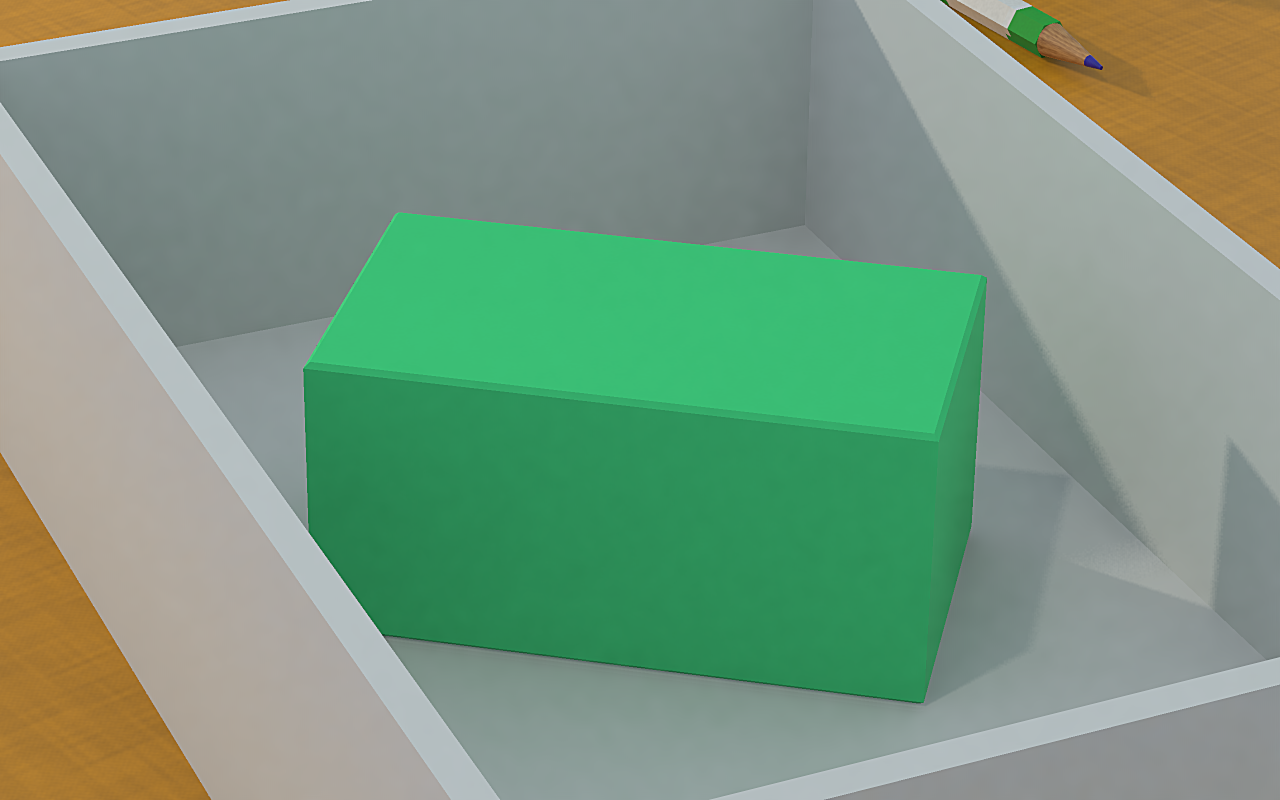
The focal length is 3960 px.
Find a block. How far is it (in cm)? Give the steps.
Position in the image: (650, 452)
Edges: (305, 419), (973, 491)
Size in the image = √((973 - 305)² + (491 - 419)²) = 672 px
Real size ≈ 13.0 cm
Distance = focal length × real size / size in the image = 3960 × 13.0 / 672 = 76.6 cm
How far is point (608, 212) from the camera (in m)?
0.868
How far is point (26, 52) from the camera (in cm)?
79.5
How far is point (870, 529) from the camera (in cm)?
70.6
